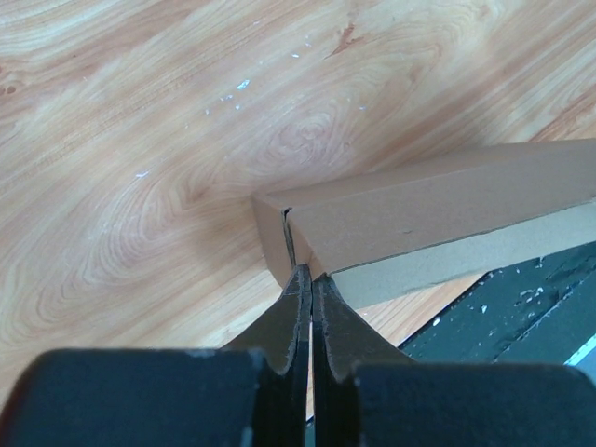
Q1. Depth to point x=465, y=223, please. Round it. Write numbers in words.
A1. Sixteen centimetres.

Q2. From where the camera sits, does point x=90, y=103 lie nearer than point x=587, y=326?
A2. Yes.

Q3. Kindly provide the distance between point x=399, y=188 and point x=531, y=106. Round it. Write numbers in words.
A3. Twenty centimetres.

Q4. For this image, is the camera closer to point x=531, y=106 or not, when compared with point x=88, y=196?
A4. No.

